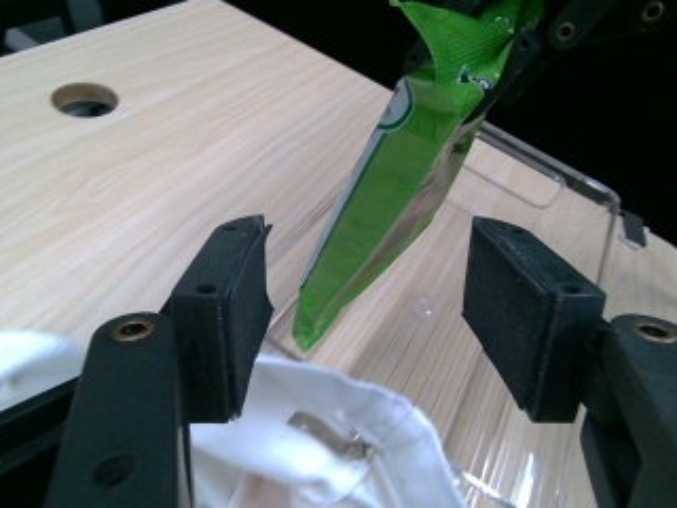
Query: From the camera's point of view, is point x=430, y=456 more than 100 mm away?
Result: yes
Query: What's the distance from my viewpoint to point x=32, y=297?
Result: 256 mm
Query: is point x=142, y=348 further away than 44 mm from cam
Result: yes
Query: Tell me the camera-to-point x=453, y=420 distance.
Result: 275 mm
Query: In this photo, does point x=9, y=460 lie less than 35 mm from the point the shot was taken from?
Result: no
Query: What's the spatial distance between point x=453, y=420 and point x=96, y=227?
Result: 255 mm
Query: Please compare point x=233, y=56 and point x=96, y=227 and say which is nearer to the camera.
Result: point x=96, y=227
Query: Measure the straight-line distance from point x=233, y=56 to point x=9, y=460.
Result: 471 mm
